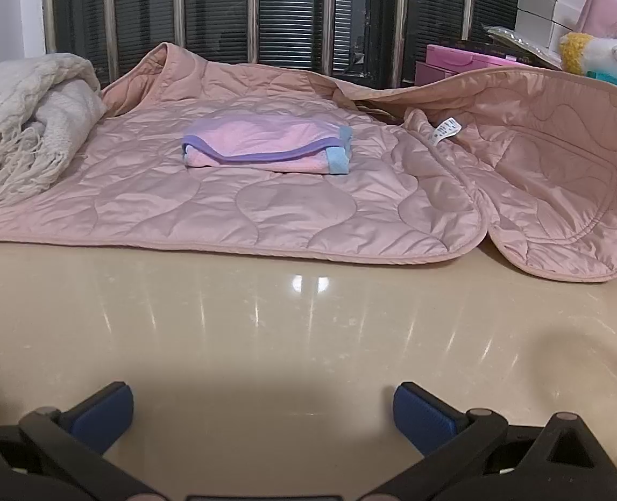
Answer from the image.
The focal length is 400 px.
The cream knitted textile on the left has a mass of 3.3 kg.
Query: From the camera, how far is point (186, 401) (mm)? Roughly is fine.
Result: 147
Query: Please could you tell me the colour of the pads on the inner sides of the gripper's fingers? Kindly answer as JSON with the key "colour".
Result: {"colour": "blue"}
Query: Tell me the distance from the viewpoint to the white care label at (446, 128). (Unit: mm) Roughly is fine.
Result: 383
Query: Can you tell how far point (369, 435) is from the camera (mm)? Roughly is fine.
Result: 141
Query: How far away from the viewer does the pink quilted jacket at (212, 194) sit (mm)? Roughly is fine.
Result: 299
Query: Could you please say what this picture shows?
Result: A robot gripper faces a glossy beige surface on which a folded pastel cloth item rests on a spread-out pink quilted fabric.
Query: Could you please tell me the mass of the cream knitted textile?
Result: The cream knitted textile has a mass of 3.3 kg.
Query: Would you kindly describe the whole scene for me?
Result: Two black gripper fingers reach in from the bottom of the view over a shiny beige surface that reflects the lights. Beyond them, a pink quilted fabric is spread out with a folded pastel cloth item on it, and a cream knitted textile lies to the left. Metal bars stand in front of a dark window at the back, with boxes and other items to the right.
